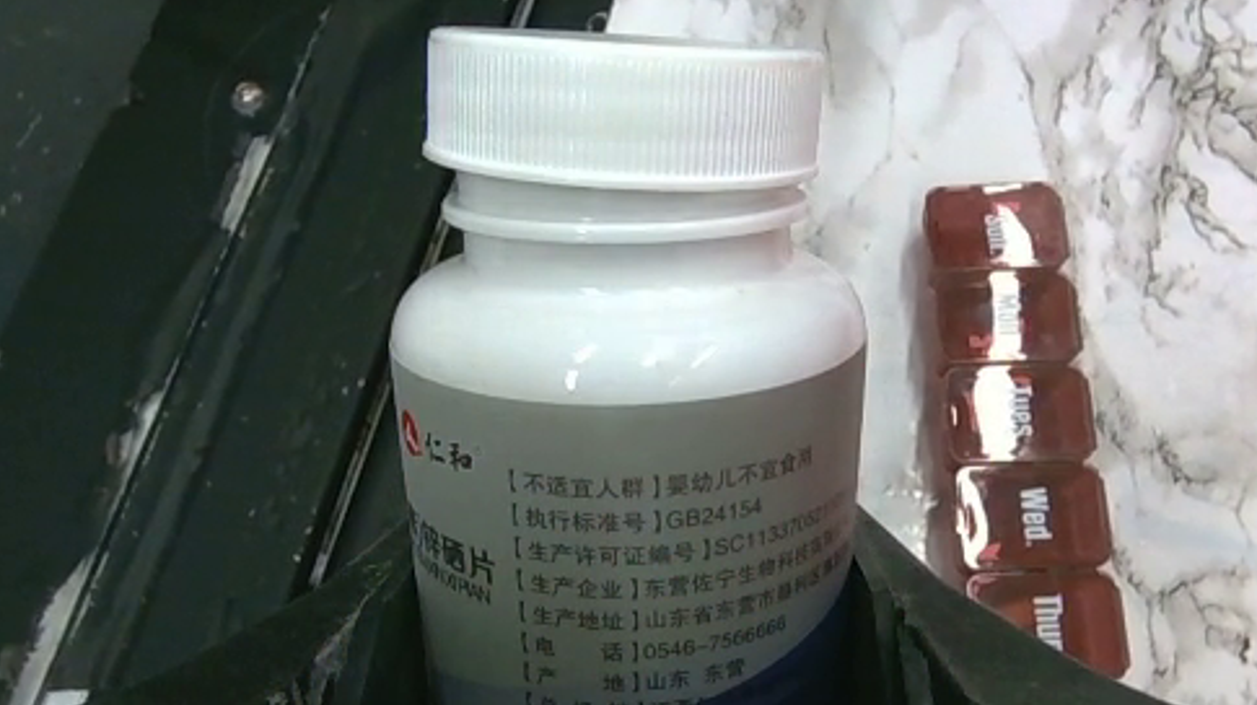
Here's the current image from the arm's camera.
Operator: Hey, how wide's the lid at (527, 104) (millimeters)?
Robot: 12
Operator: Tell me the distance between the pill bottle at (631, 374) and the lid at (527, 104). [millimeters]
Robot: 24
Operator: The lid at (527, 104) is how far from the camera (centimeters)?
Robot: 8.6
